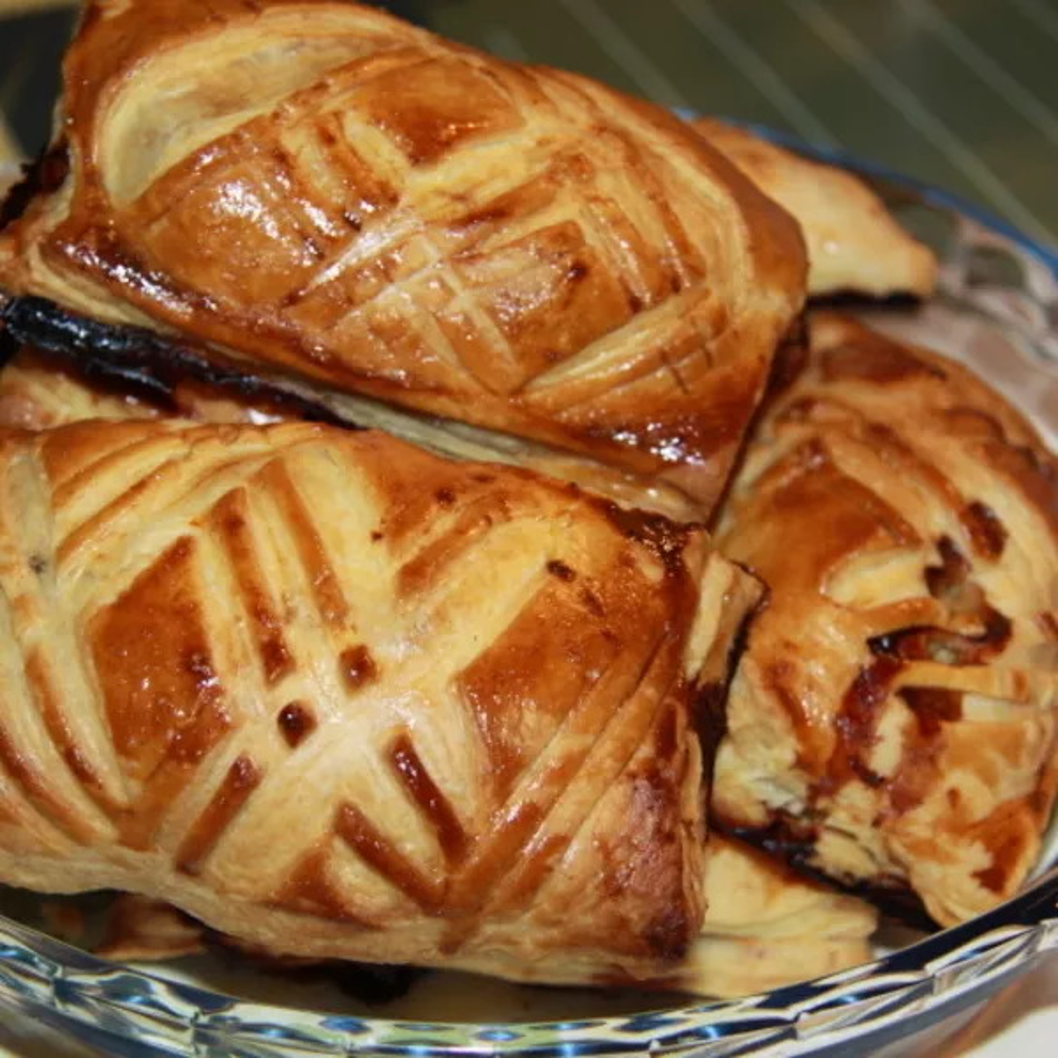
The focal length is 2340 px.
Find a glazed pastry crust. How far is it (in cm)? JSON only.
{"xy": [831, 219], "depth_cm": 40.2}
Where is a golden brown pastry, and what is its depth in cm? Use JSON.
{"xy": [715, 965], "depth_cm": 35.0}
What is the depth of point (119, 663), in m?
0.315
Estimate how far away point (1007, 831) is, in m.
0.351
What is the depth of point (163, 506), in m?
0.325
